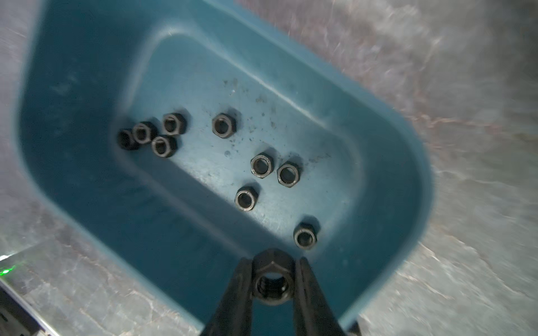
Please work out how wide the small black hexagonal metal nut located at (163, 144) is.
A. 0.022 meters
B. 0.011 meters
C. 0.002 meters
D. 0.005 meters
Answer:
A. 0.022 meters
I'd like the distance from the camera to the small black hexagonal metal nut located at (163, 144).
A. 0.174 meters
B. 0.040 meters
C. 0.107 meters
D. 0.066 meters
Answer:
A. 0.174 meters
